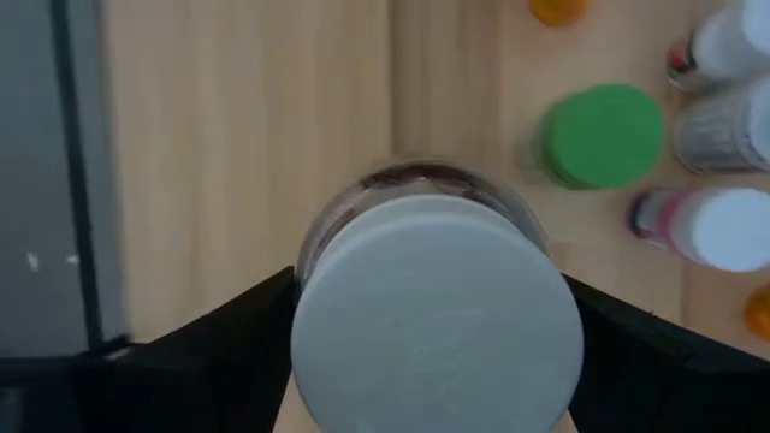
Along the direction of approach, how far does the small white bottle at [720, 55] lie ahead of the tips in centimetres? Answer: Approximately 11.7 centimetres.
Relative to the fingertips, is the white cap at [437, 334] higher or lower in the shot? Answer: In the shot, the white cap at [437, 334] appears lower than the fingertips.
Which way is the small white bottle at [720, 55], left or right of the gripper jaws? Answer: My answer: right.
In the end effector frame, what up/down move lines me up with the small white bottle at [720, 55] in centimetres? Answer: About 6.7 centimetres up.
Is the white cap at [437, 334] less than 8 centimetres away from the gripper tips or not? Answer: yes
